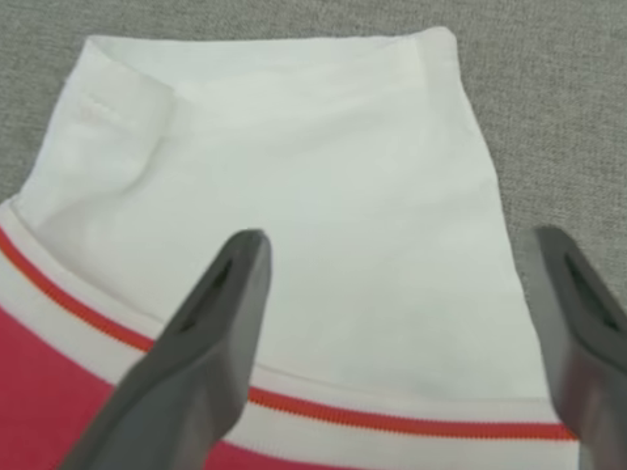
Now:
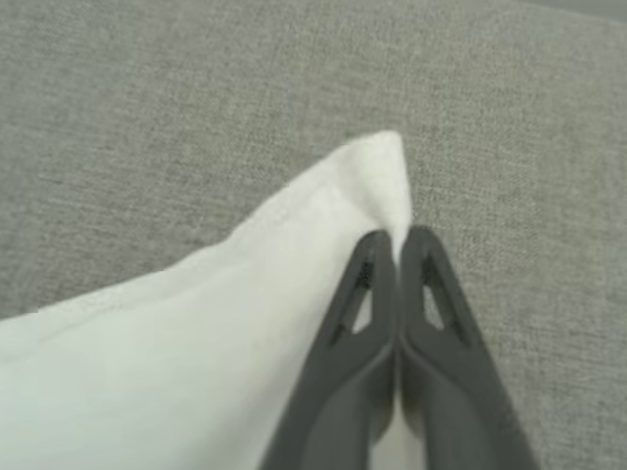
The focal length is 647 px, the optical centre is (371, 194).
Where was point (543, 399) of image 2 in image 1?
[562, 96]
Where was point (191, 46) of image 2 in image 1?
out of view
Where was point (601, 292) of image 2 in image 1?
[607, 35]
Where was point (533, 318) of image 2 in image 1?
[556, 49]
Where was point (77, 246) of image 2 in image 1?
[246, 2]
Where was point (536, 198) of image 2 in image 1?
out of view
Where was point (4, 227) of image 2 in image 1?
out of view
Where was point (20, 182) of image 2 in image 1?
out of view
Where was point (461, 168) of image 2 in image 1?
out of view
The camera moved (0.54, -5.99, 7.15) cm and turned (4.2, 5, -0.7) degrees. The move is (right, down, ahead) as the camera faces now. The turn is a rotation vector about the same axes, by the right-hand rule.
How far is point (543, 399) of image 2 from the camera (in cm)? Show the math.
In image 1: (562, 96)
Lens distortion: small
Corrected for the turn = (562, 96) rotated by (-4.2, -5, 0.7) degrees = (502, 148)
Disparity in y = 148 - 399 = -251 px
Pixels from centre = 148 - 194 = -46 px
Depth = (focal length * move down - pixels from centre * move ahead) / disparity = (647 * (-5.99) - (-46) * 7.15) / (-251) = (-3875.53 - (-328.9)) / (-251) = -3546.63 / (-251) = 14.1 cm
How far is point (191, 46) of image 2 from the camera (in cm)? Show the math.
In image 1: out of view, so can't triangulate
Depth by eye ~ 17.5 cm
